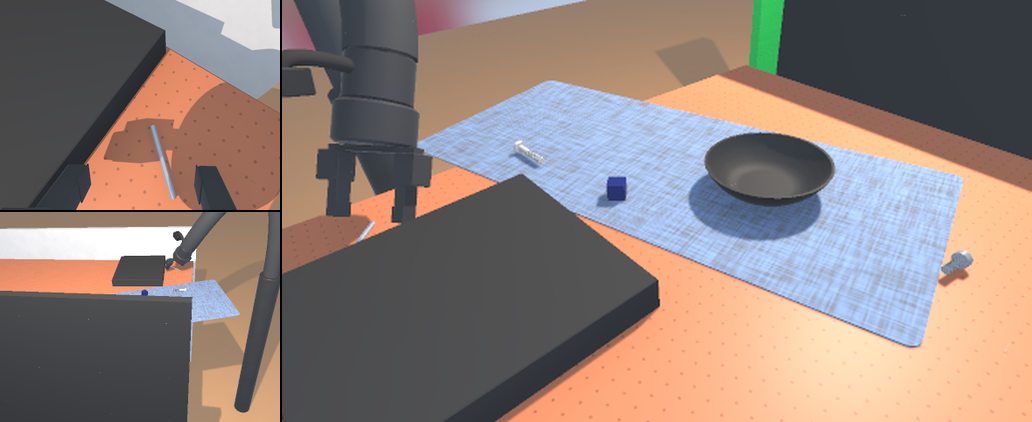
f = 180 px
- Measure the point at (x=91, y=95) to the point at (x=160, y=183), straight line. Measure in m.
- 0.084 m
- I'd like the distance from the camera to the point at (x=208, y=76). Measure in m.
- 0.159 m
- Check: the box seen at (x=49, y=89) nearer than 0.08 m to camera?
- no
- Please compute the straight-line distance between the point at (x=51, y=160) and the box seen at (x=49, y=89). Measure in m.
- 0.052 m
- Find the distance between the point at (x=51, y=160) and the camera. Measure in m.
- 0.123 m
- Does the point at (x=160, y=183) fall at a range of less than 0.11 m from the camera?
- no
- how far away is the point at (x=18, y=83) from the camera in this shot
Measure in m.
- 0.147 m
